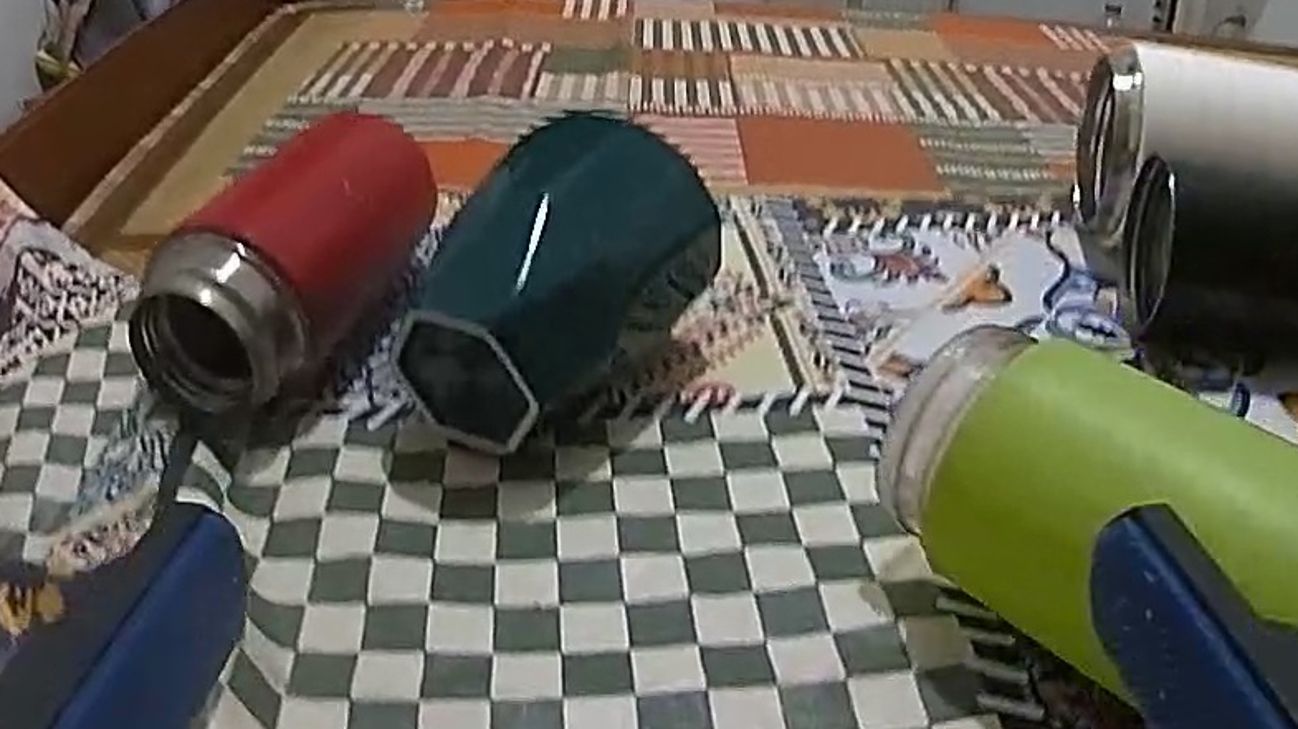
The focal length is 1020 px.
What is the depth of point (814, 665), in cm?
20.1
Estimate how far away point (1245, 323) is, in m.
0.296
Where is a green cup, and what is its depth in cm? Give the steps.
Position in the image: (581, 250)
Edges: (439, 431), (666, 144)
Size in the image = sqrt((666 - 439)**2 + (431 - 144)**2) = 366 px
Actual size ~ 10.1 cm
Depth = focal length * actual size / size in the image = 1020 * 10.1 / 366 = 28.1 cm
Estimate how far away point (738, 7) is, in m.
1.424
